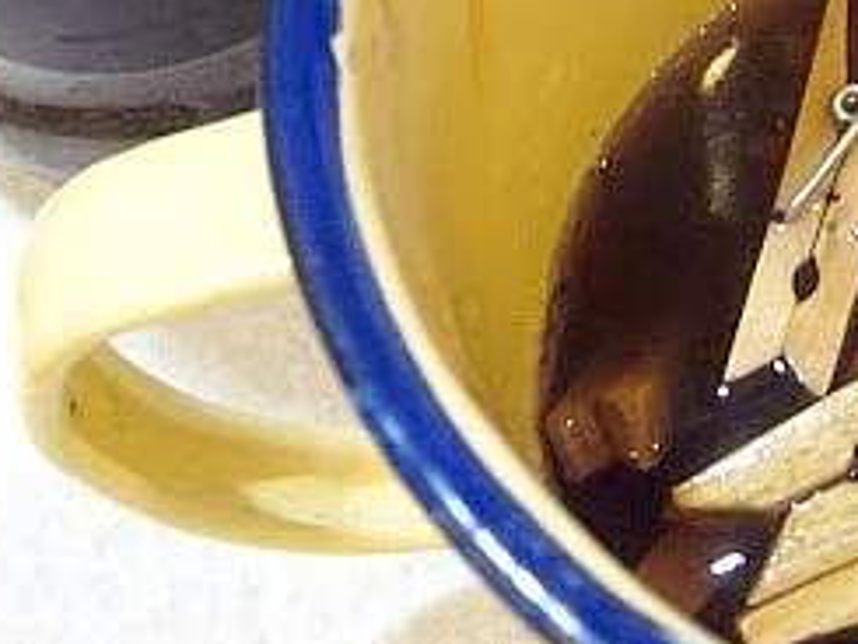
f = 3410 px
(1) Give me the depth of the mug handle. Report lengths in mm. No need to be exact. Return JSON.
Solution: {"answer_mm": 276}
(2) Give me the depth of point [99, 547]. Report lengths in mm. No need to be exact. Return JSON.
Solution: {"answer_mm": 330}
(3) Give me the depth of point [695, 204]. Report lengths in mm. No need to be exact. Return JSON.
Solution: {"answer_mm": 319}
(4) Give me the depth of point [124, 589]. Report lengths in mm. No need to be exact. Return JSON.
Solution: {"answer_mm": 326}
